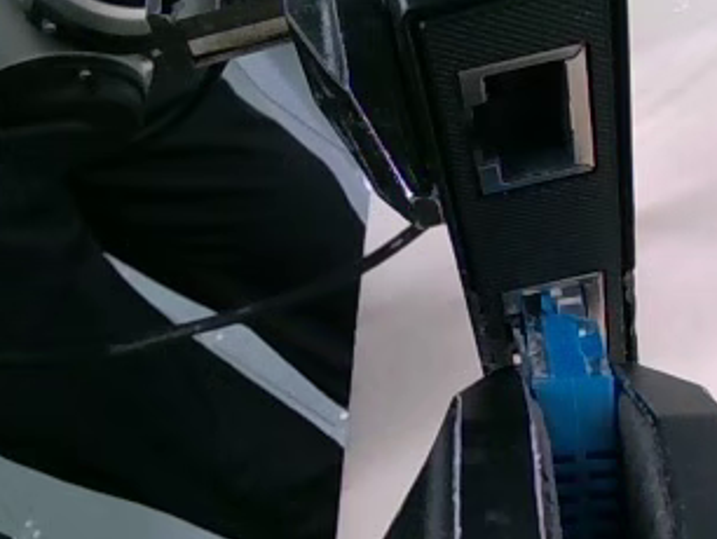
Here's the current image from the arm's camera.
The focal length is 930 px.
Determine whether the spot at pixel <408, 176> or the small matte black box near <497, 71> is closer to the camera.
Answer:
small matte black box near <497, 71>
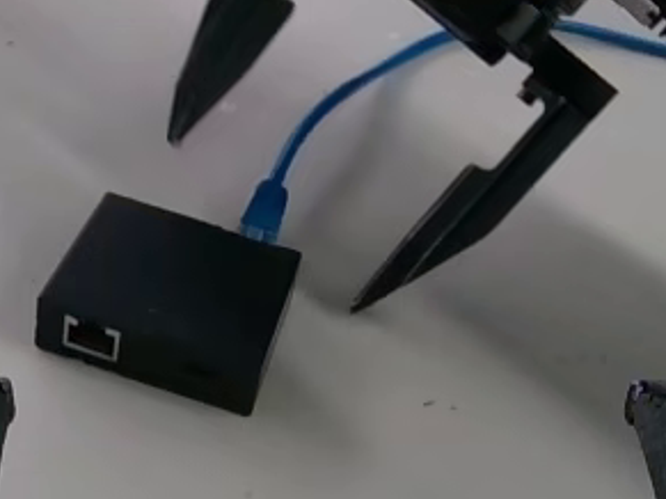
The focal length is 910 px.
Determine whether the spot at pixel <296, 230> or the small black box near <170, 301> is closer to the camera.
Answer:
small black box near <170, 301>
